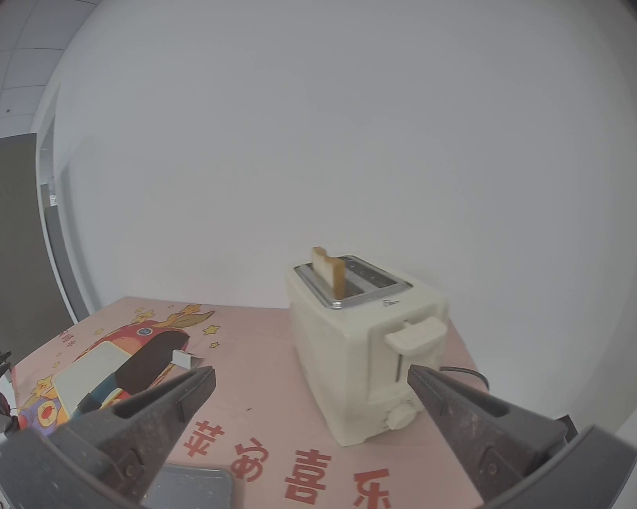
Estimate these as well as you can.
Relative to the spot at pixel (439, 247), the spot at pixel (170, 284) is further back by 20.3 centimeters.
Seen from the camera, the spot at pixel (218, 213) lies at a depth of 46.5 centimeters.
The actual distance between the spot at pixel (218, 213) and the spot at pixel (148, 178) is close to 31.0 centimeters.
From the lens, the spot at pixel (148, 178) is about 49.2 centimeters away.
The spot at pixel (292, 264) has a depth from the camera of 30.7 centimeters.
